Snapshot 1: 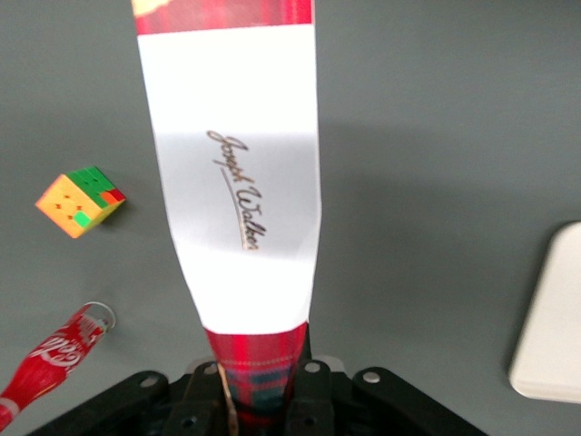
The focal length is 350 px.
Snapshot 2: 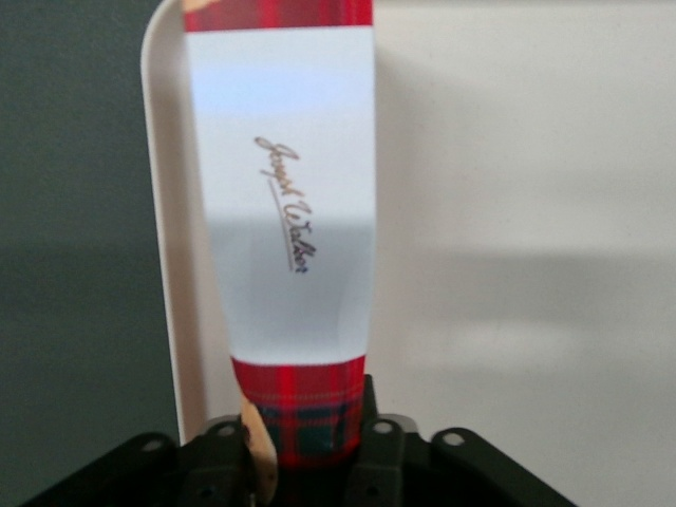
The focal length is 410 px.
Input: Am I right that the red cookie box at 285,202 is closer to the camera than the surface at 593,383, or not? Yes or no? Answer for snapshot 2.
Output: Yes
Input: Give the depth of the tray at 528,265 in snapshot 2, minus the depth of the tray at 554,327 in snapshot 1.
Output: -0.290 meters
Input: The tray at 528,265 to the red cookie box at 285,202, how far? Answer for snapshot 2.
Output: 0.132 meters
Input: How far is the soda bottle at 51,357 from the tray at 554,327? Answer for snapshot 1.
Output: 0.642 meters
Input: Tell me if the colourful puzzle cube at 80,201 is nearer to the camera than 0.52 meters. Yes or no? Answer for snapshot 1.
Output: Yes
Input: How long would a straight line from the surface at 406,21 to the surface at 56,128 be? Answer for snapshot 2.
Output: 0.155 meters
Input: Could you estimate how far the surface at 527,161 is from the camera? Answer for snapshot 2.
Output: 0.171 meters
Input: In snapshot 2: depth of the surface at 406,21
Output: 0.160 meters
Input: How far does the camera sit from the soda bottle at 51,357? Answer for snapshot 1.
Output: 0.415 meters
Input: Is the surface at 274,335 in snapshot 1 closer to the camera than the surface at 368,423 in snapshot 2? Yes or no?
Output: Yes
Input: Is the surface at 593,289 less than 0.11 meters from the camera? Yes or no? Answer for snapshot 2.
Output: No
